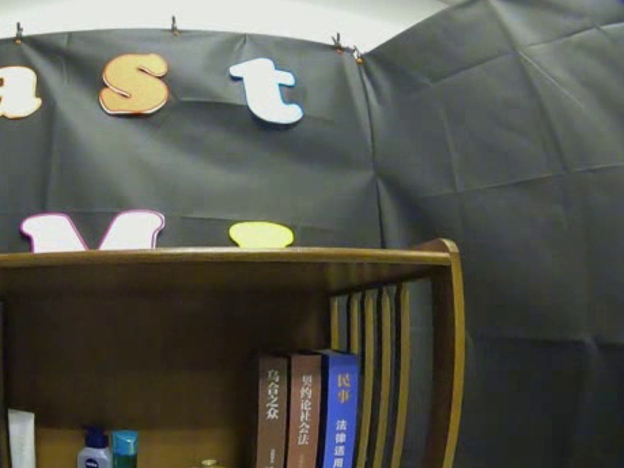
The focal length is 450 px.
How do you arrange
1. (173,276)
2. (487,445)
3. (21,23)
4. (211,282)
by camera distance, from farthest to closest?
(21,23), (487,445), (211,282), (173,276)

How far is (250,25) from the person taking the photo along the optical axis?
1.626m

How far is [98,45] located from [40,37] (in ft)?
0.700

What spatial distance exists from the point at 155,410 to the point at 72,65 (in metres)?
1.174

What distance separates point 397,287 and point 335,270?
0.127 meters

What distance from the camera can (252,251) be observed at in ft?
1.228

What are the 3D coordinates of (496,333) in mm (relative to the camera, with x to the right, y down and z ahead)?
(459, 225, 978)

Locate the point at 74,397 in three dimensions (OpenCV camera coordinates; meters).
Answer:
(-0.359, 0.288, 0.569)

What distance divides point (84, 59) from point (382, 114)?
3.184ft

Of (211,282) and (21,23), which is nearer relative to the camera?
(211,282)

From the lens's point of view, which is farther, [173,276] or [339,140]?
[339,140]

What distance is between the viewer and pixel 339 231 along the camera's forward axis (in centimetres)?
123.2

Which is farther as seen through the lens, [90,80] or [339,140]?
[339,140]

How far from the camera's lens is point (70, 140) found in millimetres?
1032

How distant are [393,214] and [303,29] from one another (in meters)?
1.015

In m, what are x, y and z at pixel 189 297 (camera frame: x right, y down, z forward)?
(-0.190, 0.113, 0.668)

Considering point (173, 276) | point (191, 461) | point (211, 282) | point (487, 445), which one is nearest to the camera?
point (173, 276)

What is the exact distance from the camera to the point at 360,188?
1.337 meters

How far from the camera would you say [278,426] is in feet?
1.649

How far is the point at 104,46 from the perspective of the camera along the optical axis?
1236 mm

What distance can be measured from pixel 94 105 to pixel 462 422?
1338mm

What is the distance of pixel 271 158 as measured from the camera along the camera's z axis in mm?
1240

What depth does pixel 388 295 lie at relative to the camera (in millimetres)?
576
